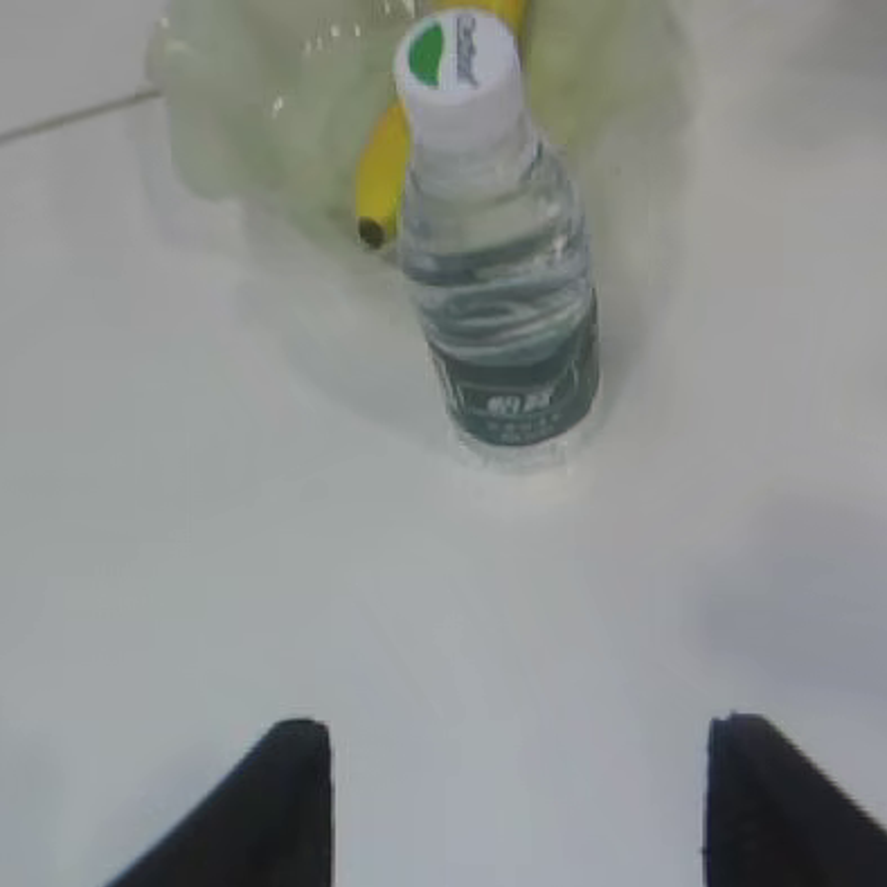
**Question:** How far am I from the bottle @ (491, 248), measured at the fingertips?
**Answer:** It measures 0.223 metres.

